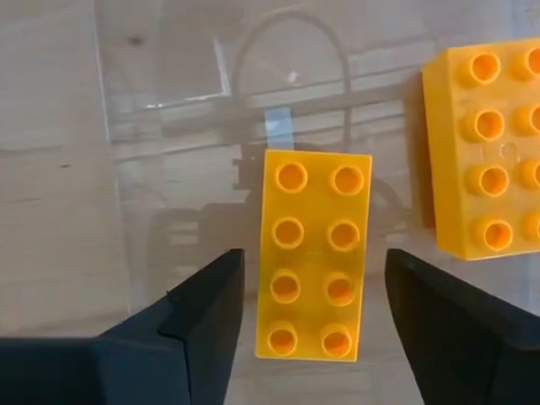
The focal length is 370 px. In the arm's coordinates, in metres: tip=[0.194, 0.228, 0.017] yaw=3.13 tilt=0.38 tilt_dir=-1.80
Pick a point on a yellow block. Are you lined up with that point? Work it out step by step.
Yellow block: at (312, 253)
Going straight down, the gripper lands at: (312, 269)
Gap right in the image ≈ -0.001 m
Gap up in the image ≈ 0.005 m
Image right, in the arm's axes = (cos(yaw), sin(yaw)) = (cos(3.13), sin(3.13)) = (-1.000, 0.012)
Image up, in the arm's axes = (-sin(yaw), cos(yaw)) = (-0.012, -1.000)
Move = gap right × image right + gap up × image up = -0.001 × (-1.000, 0.012) + 0.005 × (-0.012, -1.000) = (0.001, -0.005) m
New position = tip + move = (0.194, 0.228) + (0.001, -0.005) = (0.195, 0.223) m
Length of the move = √(0.001² + (-0.005)²) = 0.005 m
Lined up (within 0.02 m)? 0.005 < 0.02, so yes
